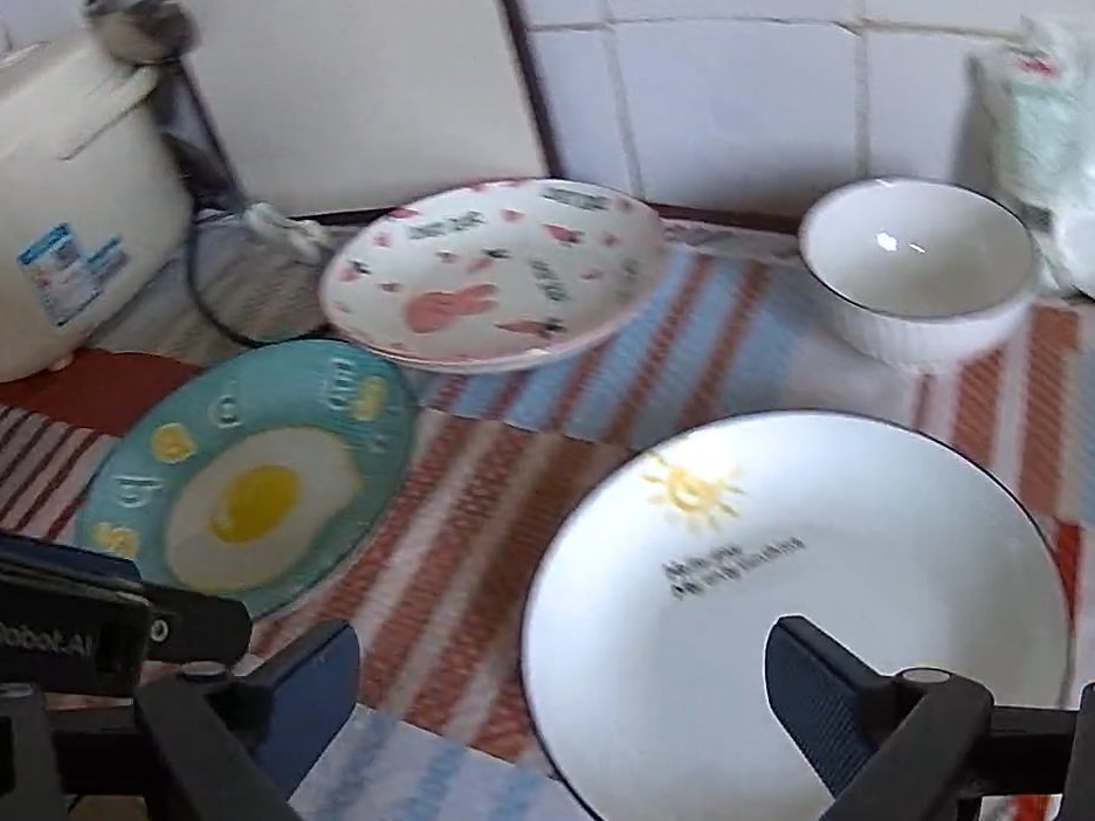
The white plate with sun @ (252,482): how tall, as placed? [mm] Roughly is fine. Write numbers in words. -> Twenty-two millimetres.
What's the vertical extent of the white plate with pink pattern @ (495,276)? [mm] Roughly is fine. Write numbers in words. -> Thirty-eight millimetres.
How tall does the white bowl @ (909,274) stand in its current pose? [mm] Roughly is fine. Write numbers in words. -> Fifty-seven millimetres.
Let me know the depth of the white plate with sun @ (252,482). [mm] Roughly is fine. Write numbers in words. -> Four hundred forty-six millimetres.
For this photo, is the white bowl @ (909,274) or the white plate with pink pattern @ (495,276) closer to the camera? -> The white bowl.
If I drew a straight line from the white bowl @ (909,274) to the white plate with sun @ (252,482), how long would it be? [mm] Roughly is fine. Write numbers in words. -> Three hundred sixty-two millimetres.
